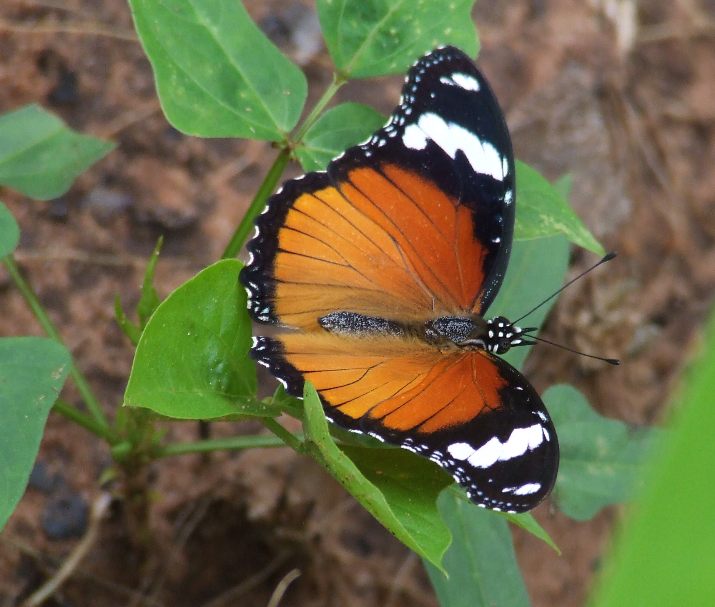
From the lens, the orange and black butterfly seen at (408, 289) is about 0.157 meters away.
